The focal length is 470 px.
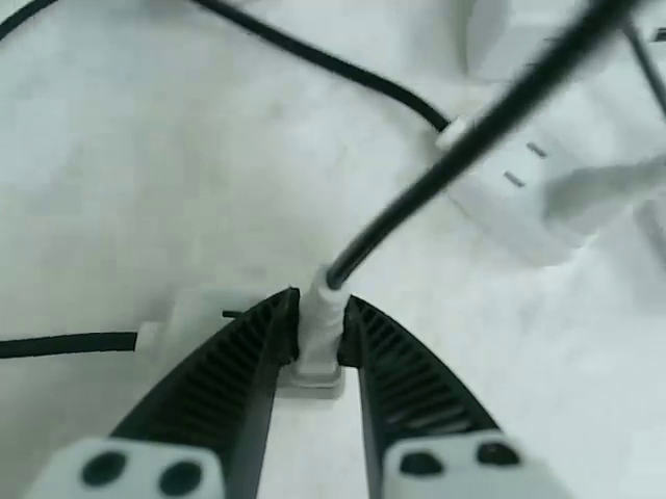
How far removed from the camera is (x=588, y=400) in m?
0.149

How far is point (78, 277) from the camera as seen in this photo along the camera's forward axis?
5.68 inches

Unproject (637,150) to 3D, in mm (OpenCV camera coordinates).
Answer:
(106, -32, 163)

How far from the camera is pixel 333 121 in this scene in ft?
0.516

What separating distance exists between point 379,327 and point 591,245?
0.281 feet

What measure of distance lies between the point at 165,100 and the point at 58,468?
117 mm

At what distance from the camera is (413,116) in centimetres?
15.9

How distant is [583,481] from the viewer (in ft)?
0.478

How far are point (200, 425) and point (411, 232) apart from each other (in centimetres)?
9.3

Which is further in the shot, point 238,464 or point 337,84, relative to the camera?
point 337,84

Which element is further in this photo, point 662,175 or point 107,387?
point 107,387

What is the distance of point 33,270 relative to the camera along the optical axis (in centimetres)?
14.4

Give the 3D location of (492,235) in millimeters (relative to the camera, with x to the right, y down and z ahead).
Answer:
(54, -3, 155)

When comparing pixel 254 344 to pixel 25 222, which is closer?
pixel 254 344

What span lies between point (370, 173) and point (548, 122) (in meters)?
0.064

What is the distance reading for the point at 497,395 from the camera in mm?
148

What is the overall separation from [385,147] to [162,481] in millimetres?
118

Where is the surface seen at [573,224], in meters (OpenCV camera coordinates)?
(0.069, -0.005, 0.132)

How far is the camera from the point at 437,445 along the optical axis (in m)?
0.078

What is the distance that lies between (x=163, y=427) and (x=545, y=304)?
0.400 ft

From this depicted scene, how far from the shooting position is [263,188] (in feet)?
0.500

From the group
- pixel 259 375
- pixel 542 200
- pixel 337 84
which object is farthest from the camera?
pixel 337 84

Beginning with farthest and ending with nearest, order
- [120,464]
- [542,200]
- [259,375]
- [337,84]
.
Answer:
[337,84], [542,200], [259,375], [120,464]
